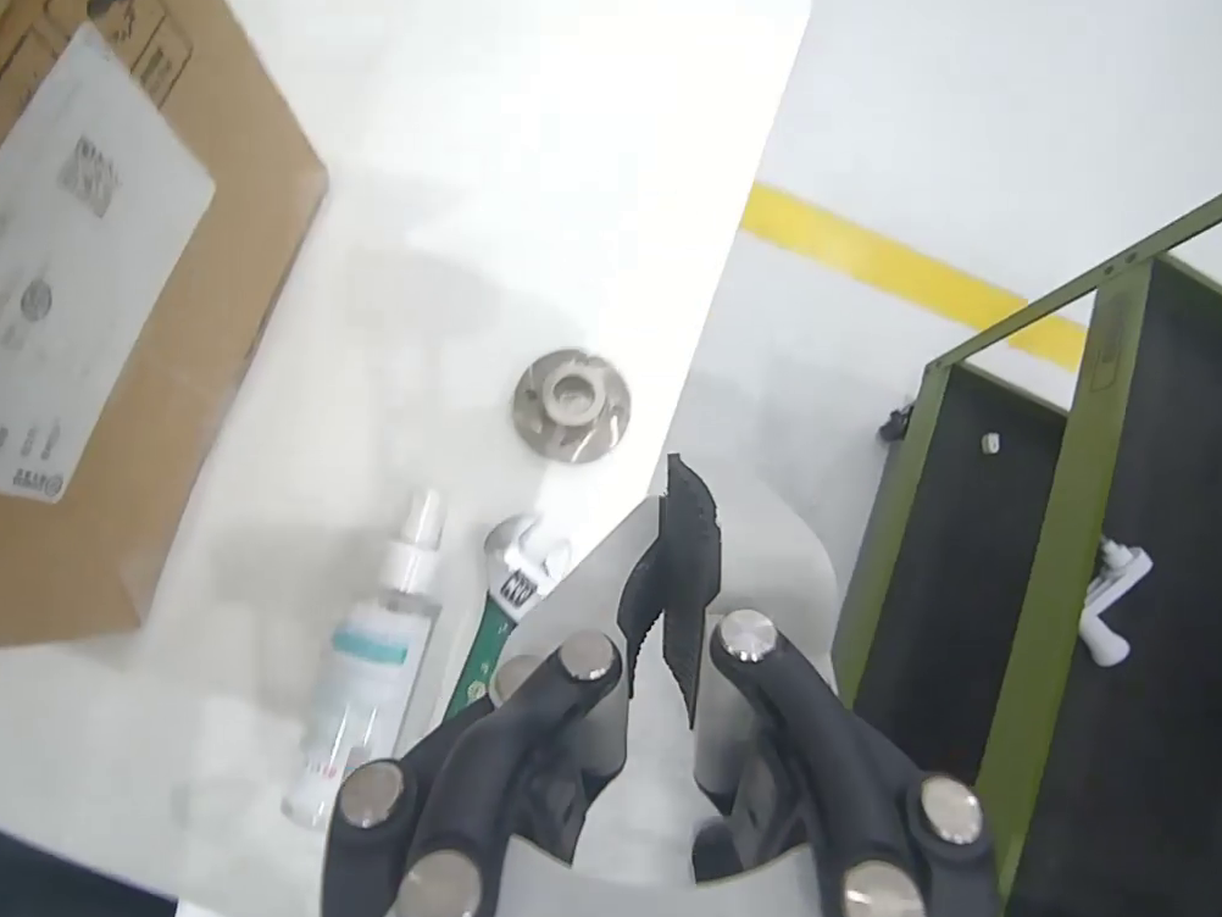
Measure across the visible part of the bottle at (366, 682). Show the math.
Actual span ≈ 13.9 cm
Endpoints: (319, 827), (429, 490)
Span in the image = √((429 - 319)² + (827 - 490)²) = 354 px
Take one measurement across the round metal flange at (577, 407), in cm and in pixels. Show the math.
Actual span ≈ 5.6 cm
Endpoints: (516, 387), (627, 424)
Span in the image = √((627 - 516)² + (424 - 387)²) = 117 px
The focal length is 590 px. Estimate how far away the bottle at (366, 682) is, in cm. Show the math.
Distance = focal length · actual span / span in the image = 590 · 13.9 / 354 = 23.2 cm
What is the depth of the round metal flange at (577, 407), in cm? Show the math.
Distance = focal length · actual span / span in the image = 590 · 5.6 / 117 = 28.2 cm
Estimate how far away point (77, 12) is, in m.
0.14
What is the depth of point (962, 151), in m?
1.08
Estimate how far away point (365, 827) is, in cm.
6.5
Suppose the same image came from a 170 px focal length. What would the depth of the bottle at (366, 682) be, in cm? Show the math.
Distance = focal length · actual span / span in the image = 170 · 13.9 / 354 = 6.7 cm
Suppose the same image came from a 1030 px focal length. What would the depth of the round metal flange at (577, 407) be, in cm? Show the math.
Distance = focal length · actual span / span in the image = 1030 · 5.6 / 117 = 49.3 cm
